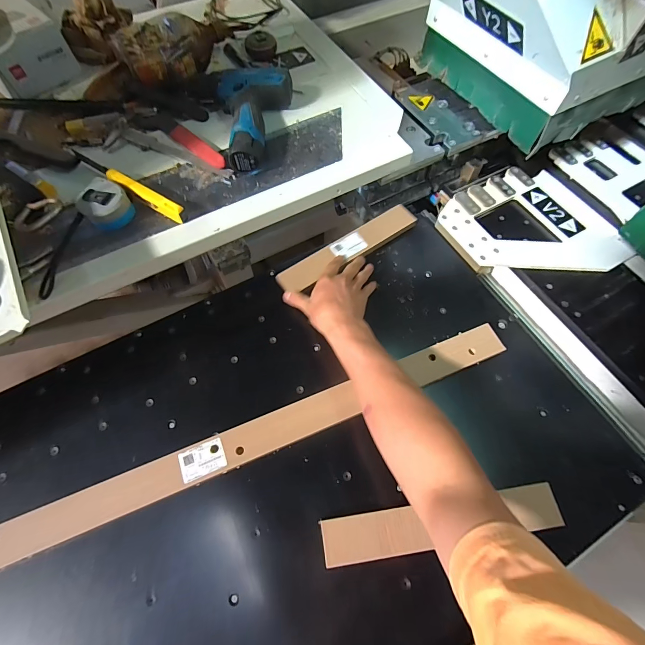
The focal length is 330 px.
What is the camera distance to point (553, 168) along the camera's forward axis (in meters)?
0.741

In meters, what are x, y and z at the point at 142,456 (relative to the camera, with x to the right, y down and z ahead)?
(-0.262, 0.195, 0.486)

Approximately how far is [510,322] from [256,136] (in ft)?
1.701

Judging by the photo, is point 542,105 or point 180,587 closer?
point 180,587

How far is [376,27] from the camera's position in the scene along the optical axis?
108.6cm

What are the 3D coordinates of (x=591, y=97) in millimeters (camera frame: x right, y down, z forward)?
(441, -369, 546)

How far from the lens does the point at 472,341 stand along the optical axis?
0.540 metres

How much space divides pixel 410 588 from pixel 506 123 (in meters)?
0.761

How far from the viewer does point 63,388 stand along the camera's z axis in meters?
0.520

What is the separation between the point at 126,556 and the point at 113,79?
76.5 centimetres

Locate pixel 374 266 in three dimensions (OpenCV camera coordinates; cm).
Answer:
(9.5, -10.3, 61.5)

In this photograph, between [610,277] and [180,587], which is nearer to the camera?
[180,587]

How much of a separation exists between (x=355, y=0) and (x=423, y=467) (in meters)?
1.581

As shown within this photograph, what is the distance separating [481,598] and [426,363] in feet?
1.049

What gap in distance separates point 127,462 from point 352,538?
13.13 inches

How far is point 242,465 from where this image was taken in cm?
46.7

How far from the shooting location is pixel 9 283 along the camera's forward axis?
0.330 metres

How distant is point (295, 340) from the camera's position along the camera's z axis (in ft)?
1.837

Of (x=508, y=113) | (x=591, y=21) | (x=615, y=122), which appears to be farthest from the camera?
(x=615, y=122)

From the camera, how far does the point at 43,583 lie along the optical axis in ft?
1.378

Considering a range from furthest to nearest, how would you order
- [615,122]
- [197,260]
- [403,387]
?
[197,260] → [615,122] → [403,387]

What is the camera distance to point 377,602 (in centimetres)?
41.6

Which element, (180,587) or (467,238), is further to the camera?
(467,238)
